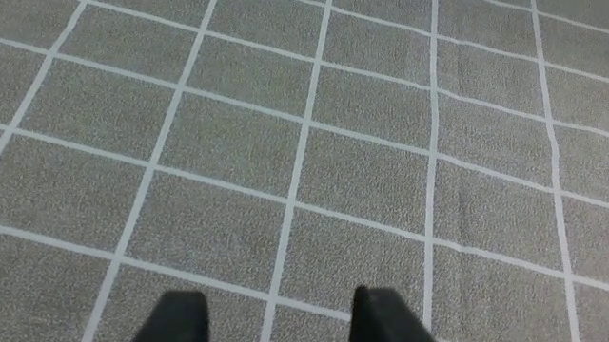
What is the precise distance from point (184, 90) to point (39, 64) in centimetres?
5.1

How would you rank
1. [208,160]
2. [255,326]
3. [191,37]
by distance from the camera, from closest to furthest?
[255,326]
[208,160]
[191,37]

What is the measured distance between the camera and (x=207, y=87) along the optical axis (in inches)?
11.91

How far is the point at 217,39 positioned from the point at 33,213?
0.11 meters

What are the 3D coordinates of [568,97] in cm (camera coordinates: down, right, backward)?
(-3.0, 10.6, -35.2)

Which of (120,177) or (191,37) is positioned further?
(191,37)

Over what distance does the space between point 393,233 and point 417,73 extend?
86 mm

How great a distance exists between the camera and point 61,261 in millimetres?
238

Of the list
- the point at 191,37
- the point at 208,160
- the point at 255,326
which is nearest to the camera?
the point at 255,326

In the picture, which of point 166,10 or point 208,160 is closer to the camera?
point 208,160

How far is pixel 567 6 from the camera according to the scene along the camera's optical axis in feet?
1.32

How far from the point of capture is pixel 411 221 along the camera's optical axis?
0.929ft

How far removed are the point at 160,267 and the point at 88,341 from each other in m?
0.03

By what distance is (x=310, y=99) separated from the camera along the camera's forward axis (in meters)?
0.31

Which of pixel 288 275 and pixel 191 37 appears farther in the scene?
pixel 191 37

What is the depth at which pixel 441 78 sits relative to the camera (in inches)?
13.42

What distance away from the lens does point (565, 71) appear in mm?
365

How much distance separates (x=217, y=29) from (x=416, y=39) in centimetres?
8.4

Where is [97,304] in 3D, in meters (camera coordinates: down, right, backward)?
(0.036, -0.056, -0.232)

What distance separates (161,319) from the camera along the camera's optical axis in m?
0.10

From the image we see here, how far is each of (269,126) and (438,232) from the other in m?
0.07

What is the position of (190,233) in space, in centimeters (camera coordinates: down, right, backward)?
(1.9, -3.4, -25.7)

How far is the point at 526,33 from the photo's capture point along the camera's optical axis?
0.38m
